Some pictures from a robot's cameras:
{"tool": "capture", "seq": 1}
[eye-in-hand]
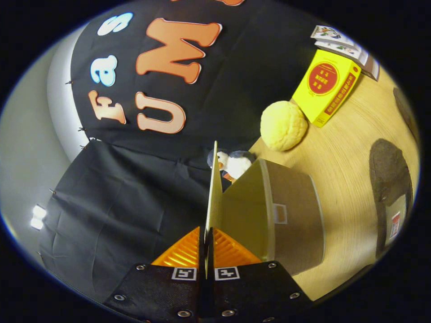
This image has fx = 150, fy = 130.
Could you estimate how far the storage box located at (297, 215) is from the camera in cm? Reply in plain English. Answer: Along the camera's viewing axis, the storage box located at (297, 215) is 21.1 centimeters out.
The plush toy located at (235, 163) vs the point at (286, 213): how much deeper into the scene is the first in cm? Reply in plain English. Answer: The difference in camera distance, the plush toy located at (235, 163) minus the point at (286, 213), is 37.8 centimeters.
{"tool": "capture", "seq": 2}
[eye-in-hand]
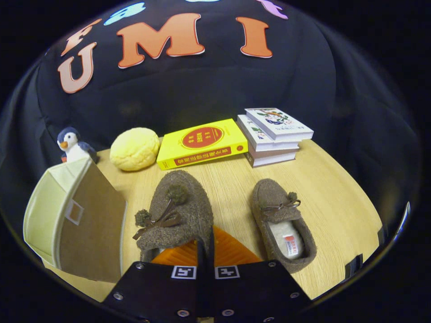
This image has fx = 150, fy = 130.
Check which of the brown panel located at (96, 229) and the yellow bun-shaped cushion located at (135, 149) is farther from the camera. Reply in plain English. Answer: Comparing the yellow bun-shaped cushion located at (135, 149) and the brown panel located at (96, 229), the more distant object is the yellow bun-shaped cushion.
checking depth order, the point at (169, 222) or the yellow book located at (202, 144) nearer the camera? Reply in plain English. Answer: In this photo, of the point at (169, 222) and the yellow book located at (202, 144), the one closer to the camera is the point at (169, 222).
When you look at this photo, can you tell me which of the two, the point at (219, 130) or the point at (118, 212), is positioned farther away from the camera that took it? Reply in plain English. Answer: Between the point at (219, 130) and the point at (118, 212), the greater distance from the camera belongs to the point at (219, 130).
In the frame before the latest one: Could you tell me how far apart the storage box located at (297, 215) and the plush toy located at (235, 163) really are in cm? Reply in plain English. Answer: Measured in 3D, the distance from the storage box located at (297, 215) to the plush toy located at (235, 163) is 39.0 centimeters.
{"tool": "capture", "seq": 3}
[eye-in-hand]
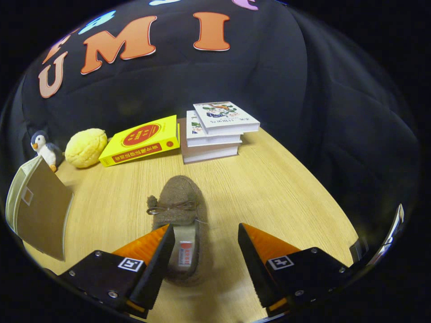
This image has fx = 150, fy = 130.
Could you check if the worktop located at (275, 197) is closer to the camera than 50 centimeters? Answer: yep
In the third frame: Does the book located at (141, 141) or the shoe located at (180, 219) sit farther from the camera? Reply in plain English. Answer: Looking at the book located at (141, 141) and the shoe located at (180, 219), the one further back is the book.
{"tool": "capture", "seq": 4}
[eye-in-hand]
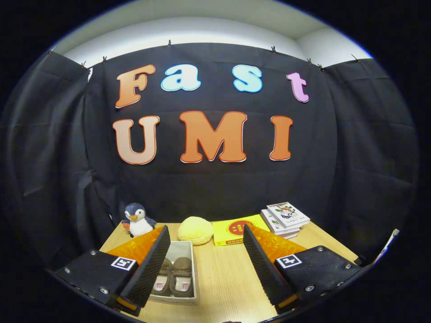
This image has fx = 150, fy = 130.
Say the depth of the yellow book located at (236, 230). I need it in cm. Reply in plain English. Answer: From the lens, the yellow book located at (236, 230) is about 62.7 centimeters away.
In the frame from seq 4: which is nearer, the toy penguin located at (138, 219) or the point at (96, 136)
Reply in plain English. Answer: In the comparison between the toy penguin located at (138, 219) and the point at (96, 136), the closer to the camera is the toy penguin located at (138, 219).
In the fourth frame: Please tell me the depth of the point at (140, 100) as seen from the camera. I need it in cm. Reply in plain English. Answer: Looking through the camera, the point at (140, 100) is about 71.5 centimeters away.
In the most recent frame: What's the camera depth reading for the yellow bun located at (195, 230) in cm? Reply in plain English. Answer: The depth of the yellow bun located at (195, 230) is 55.3 centimeters.
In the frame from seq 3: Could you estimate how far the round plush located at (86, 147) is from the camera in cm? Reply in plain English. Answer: The round plush located at (86, 147) appears at a camera distance of 33.0 centimeters.
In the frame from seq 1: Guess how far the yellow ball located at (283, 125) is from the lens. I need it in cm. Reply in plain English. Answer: The camera is separated from the yellow ball located at (283, 125) by 36.5 centimeters.
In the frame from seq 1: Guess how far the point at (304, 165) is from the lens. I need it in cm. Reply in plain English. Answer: By my estimate, the point at (304, 165) is 36.8 centimeters from the camera.
